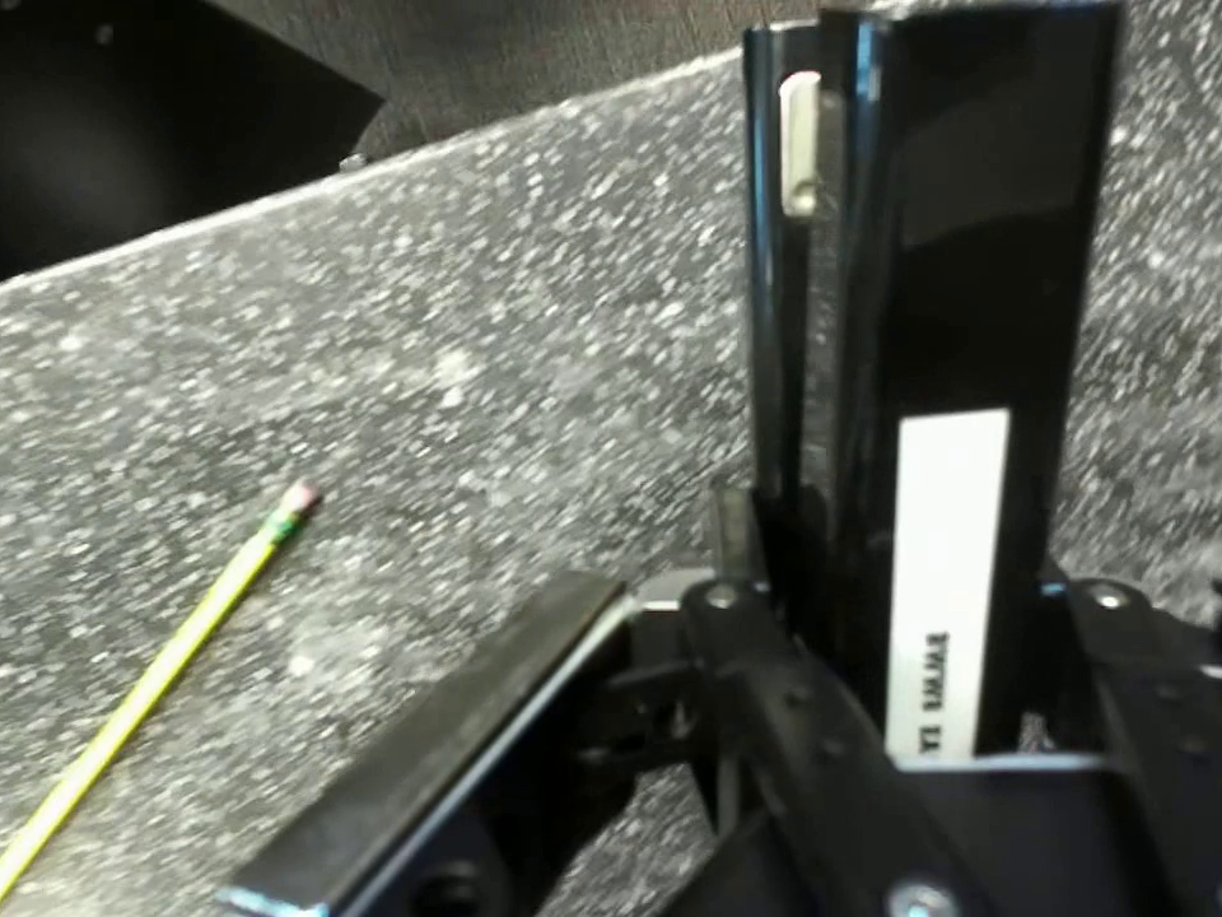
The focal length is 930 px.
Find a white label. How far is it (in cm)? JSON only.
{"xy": [950, 454], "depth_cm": 11.0}
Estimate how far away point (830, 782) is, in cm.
8.2
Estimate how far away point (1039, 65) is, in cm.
9.0
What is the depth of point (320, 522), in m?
0.285
